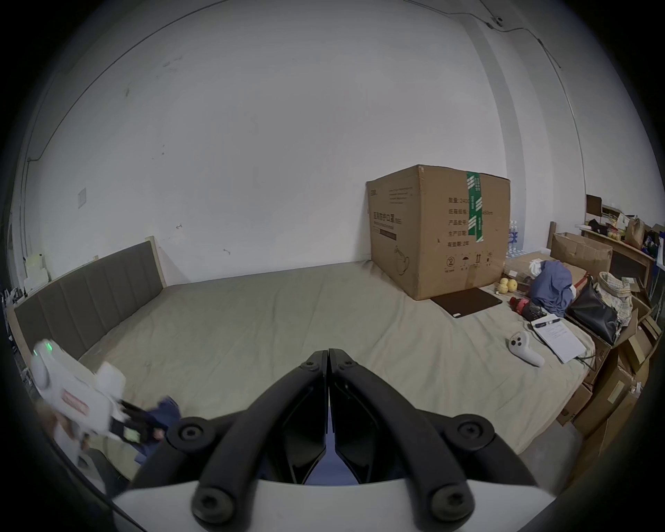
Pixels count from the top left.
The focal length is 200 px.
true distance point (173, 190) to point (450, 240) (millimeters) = 1575
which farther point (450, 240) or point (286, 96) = point (286, 96)
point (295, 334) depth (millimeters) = 575
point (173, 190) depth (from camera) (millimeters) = 958
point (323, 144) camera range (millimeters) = 1027
